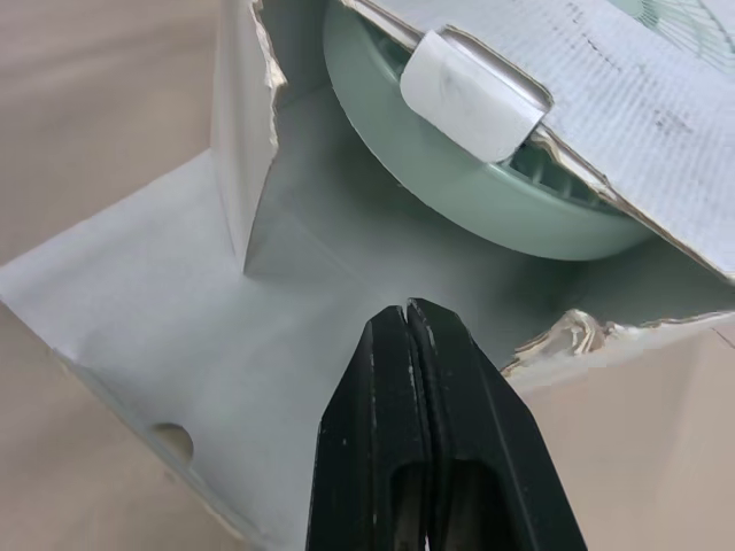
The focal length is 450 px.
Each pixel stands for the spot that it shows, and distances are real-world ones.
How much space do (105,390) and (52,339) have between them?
21 mm

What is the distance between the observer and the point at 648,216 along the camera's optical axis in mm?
89

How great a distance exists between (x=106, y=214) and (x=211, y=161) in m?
0.042

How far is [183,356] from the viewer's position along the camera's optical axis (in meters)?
0.130

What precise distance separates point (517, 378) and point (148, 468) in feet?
0.312

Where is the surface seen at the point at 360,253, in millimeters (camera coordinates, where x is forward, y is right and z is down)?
(165, -2, -9)

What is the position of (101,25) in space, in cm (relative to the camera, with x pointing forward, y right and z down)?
(18.8, -11.2, -10.7)

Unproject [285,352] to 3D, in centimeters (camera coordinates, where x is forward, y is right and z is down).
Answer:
(14.0, -2.5, 2.3)

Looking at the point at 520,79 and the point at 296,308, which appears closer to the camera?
the point at 520,79

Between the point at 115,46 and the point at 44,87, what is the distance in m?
0.037

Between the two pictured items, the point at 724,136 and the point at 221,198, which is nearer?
the point at 724,136

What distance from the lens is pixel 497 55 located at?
9.6cm

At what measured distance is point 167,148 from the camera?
0.544 ft

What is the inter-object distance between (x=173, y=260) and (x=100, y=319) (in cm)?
2.8

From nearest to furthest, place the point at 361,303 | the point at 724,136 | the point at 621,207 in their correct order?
the point at 621,207 < the point at 724,136 < the point at 361,303

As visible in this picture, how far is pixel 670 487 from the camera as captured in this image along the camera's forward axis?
15.9cm

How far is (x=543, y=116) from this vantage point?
0.093 meters

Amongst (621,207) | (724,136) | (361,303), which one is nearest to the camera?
(621,207)

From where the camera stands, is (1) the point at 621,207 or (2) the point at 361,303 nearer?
(1) the point at 621,207

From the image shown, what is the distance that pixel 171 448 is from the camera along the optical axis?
118 millimetres

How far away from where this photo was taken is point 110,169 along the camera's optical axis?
15.5cm

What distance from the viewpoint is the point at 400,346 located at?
0.243 ft

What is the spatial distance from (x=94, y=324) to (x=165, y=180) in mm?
57
